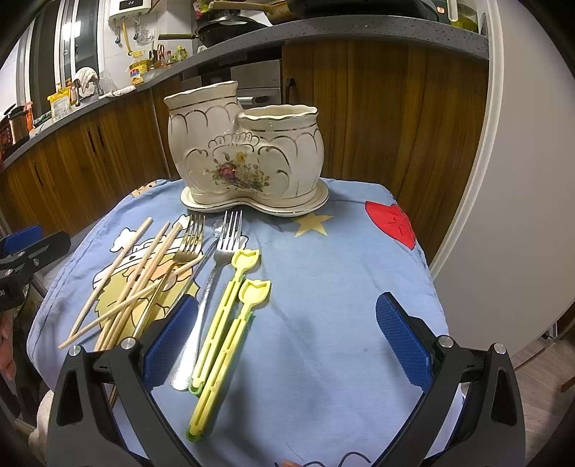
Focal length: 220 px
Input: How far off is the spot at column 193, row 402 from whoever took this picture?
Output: ~104 millimetres.
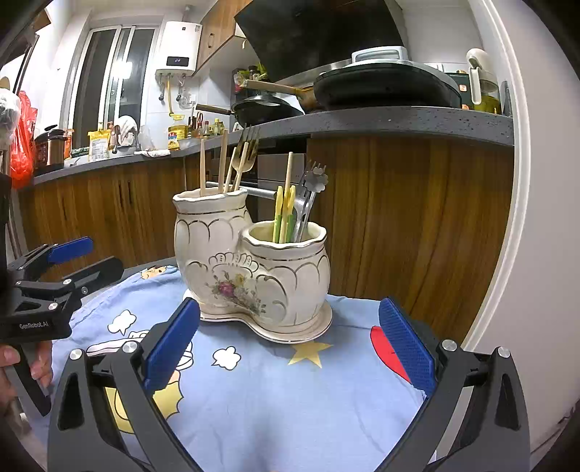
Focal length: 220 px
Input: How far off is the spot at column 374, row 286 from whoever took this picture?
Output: ~417 millimetres.
